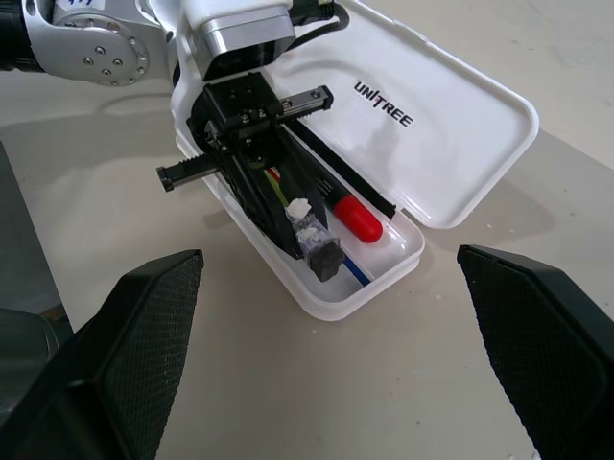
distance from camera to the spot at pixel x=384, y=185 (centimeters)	27
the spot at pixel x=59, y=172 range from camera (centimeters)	29
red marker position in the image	x=356, y=218
